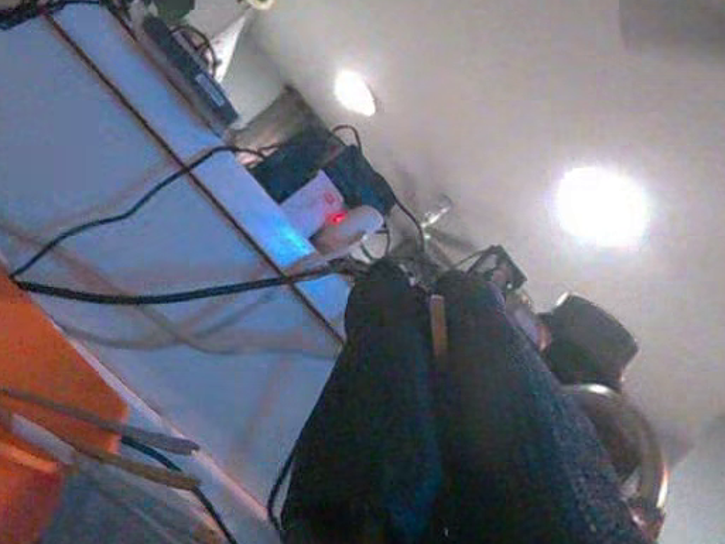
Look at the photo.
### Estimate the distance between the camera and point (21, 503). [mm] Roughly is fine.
320

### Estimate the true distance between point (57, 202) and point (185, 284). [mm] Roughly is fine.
117

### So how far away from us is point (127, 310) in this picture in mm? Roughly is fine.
481

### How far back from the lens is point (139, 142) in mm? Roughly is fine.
467

